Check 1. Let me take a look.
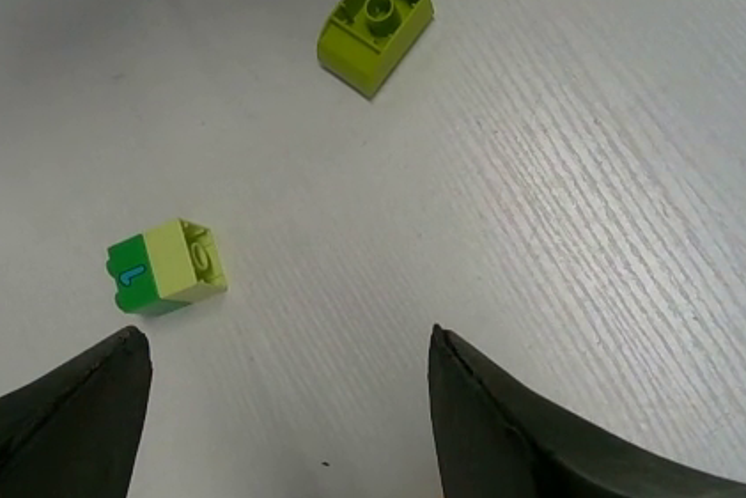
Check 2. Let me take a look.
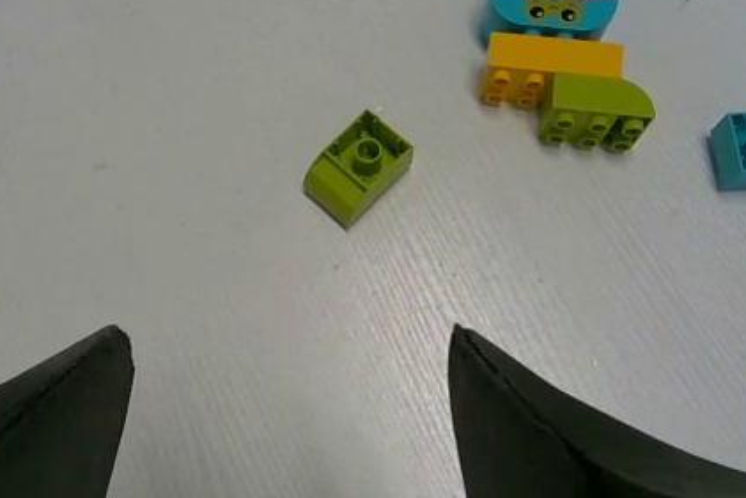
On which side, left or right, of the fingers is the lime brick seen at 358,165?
Relative to the gripper, the lime brick seen at 358,165 is on the right.
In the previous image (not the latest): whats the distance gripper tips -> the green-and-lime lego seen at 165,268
Measured at the fingertips, my distance to the green-and-lime lego seen at 165,268 is 16.7 cm.
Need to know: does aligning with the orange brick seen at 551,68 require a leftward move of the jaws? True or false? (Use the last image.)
False.
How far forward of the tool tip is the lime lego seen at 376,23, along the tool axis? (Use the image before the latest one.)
The forward distance from the fingertips along the tool axis to the lime lego seen at 376,23 is 18.8 cm.
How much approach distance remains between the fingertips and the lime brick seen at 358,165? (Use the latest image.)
The gripper's remaining advance to be level with the lime brick seen at 358,165 is 17.1 cm.
